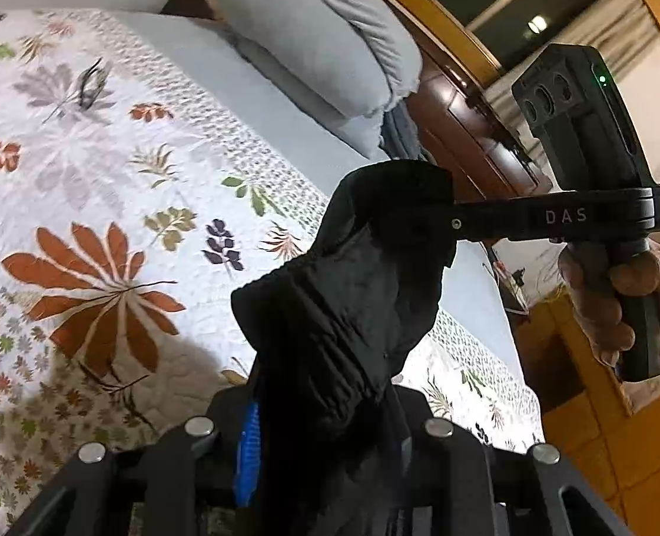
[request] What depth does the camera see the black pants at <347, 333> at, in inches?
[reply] The black pants at <347, 333> sits about 4.5 inches away.
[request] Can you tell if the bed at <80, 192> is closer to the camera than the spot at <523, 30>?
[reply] yes
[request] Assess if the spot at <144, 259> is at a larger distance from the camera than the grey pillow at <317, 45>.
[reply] no
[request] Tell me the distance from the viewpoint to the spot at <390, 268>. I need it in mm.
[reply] Close to 145 millimetres.
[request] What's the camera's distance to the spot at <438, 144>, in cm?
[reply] Somewhere near 183.5 centimetres.
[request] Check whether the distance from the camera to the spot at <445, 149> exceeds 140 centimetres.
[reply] yes
